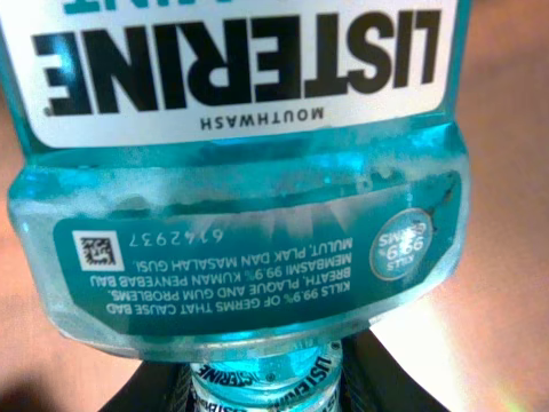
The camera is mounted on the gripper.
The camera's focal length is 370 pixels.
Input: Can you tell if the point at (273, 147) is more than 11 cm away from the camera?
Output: no
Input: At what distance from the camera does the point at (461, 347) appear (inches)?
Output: Estimated at 6.6 in.
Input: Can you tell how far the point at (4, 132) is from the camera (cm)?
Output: Close to 8.4 cm.
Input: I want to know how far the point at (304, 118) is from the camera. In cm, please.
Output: The point at (304, 118) sits about 5.0 cm away.
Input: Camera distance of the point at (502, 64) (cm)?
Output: 10.1 cm.
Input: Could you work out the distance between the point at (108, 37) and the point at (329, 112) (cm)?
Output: Best guess: 2.9 cm.
